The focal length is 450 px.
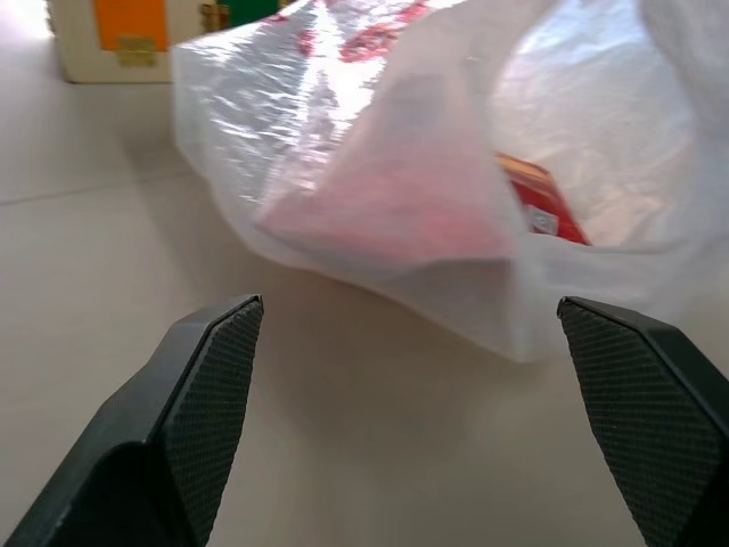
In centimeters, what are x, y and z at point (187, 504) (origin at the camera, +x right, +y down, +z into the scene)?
(-2.5, 3.2, 6.3)

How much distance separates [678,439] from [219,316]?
0.08 m

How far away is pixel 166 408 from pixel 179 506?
0.01 m

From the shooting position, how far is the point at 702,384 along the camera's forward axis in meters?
0.07

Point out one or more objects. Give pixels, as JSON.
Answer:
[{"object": "bag", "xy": [387, 170]}]

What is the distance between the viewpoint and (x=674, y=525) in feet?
0.21

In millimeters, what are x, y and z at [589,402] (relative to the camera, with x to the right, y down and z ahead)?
(44, 25, 88)

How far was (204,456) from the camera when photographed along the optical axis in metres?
0.07

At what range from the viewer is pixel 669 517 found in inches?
2.49

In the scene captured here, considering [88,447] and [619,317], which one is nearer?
[88,447]

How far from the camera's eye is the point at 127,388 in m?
0.06

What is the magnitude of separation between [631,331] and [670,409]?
0.01m

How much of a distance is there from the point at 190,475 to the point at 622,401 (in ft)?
0.23

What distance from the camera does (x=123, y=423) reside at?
5.6cm

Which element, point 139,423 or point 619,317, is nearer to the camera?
point 139,423

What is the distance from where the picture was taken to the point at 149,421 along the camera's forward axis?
0.185 feet

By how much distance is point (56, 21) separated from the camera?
0.833 ft
